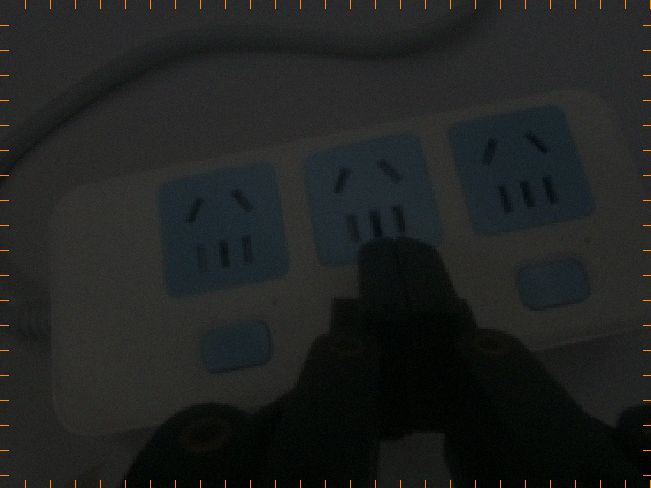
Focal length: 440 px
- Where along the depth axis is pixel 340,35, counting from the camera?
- Pixel 340,35 sits about 0.164 m away.
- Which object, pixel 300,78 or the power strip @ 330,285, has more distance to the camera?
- Pixel 300,78, by depth.
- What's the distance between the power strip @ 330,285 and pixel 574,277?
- approx 0.063 m
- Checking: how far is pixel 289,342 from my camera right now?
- 0.114 m from the camera.
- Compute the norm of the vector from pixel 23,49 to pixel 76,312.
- My estimate is 0.124 m.
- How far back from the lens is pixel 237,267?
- 0.120 m, roughly.
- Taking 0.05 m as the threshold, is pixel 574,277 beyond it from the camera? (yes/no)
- Yes.
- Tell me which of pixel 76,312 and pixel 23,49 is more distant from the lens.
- Probably pixel 23,49.
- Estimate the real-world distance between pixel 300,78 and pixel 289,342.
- 0.102 m
